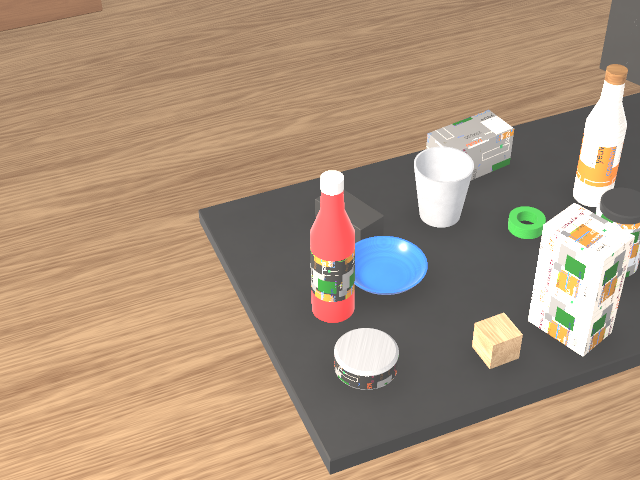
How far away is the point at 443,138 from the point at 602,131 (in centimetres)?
24.7

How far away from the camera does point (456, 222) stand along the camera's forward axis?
5.304 ft

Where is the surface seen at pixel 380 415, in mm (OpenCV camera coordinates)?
(77, 223, 1334)

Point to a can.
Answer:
(366, 358)

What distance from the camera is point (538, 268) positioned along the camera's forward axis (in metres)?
1.388

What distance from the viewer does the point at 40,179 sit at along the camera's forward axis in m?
2.751

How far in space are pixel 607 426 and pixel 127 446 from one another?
96.1cm

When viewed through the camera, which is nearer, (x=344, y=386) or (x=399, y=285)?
(x=344, y=386)

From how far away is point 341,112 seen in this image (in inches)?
116.78

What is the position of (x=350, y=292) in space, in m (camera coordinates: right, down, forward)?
(0.042, 0.072, 1.437)

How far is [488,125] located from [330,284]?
44.8 centimetres

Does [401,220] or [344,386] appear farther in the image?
[401,220]

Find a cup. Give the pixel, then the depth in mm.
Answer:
(442, 195), 1556 mm

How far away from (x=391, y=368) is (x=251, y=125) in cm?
166.6

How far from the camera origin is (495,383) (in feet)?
4.500

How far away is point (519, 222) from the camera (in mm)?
1587

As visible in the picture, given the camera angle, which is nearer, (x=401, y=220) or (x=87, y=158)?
(x=401, y=220)

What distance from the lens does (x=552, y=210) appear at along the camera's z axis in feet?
5.370

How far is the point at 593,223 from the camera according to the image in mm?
1341
